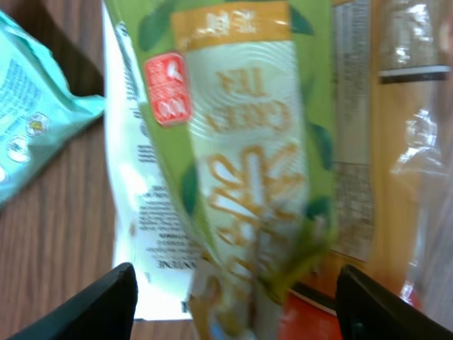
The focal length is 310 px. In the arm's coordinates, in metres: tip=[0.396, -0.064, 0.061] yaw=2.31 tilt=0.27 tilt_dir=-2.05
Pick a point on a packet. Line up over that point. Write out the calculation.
Packet: at (9, 113)
Spot straight below the gripper: (234, 281)
Offset right in the picture ~ -0.110 m
Offset up in the picture ~ 0.052 m
Picture right, in the arm's axes = (cos(yaw), sin(yaw)) = (cos(2.31), sin(2.31)) = (-0.674, 0.739)
Picture up, in the arm's axes = (-sin(yaw), cos(yaw)) = (-0.739, -0.674)
Move = offset right * picture right + offset up * picture up = -0.110 * (-0.674, 0.739) + 0.052 * (-0.739, -0.674) = (0.036, -0.116) m
Goal = tip + move = (0.396, -0.064) + (0.036, -0.116) = (0.432, -0.180) m
Length of the move = sqrt(0.036**2 + (-0.116)**2) = 0.121 m
Lined up already (within 0.02 m)? 0.121 >= 0.02, so no
